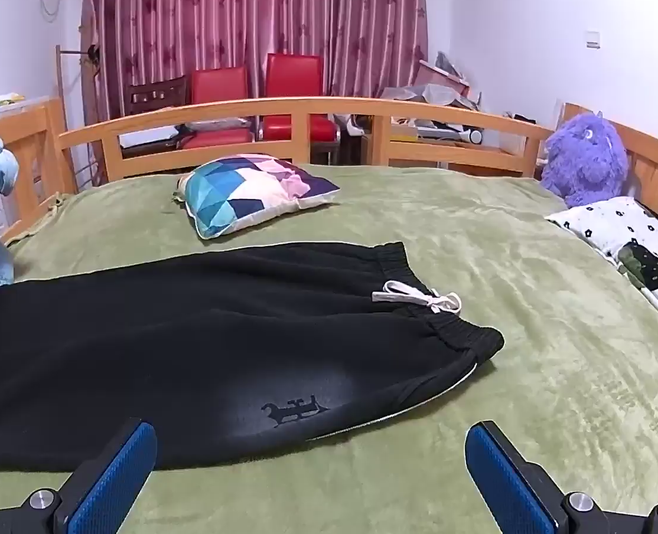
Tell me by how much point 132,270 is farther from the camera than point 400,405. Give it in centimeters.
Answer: 24.3 centimetres behind.
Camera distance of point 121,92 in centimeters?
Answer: That's 200.3 centimetres.
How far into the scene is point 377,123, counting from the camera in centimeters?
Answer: Estimated at 116.6 centimetres.
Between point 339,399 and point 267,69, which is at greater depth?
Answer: Point 267,69, I'd say.
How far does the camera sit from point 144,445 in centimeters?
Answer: 9.0 centimetres or so.
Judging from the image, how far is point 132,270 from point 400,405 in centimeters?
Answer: Approximately 52.2 centimetres.
